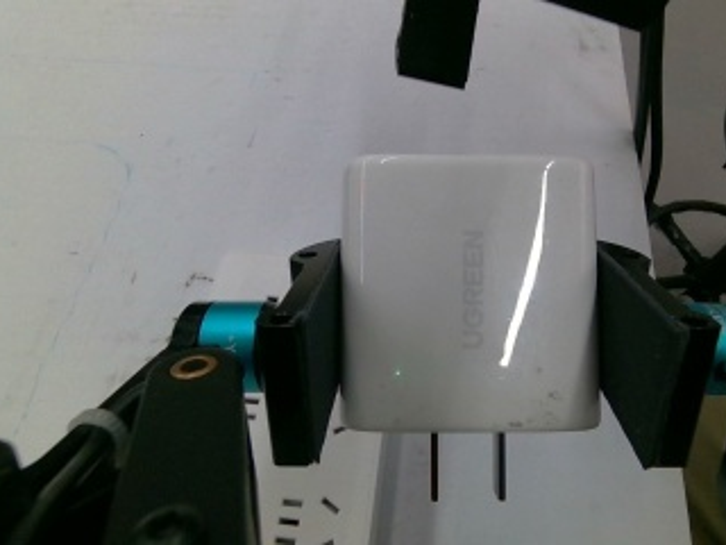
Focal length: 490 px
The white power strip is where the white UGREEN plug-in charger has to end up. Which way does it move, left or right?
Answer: left
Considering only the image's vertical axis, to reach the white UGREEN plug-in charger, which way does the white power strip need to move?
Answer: up
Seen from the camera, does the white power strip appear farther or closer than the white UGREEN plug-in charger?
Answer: farther
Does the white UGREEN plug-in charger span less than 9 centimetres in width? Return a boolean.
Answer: True
